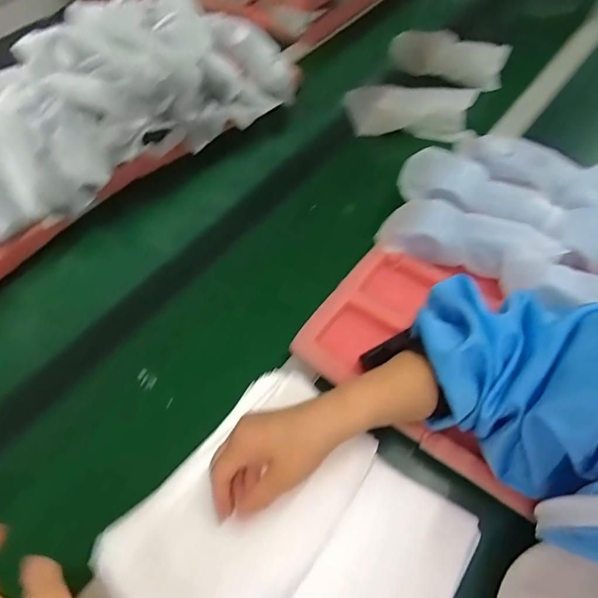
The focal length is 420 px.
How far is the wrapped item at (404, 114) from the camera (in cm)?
68.8
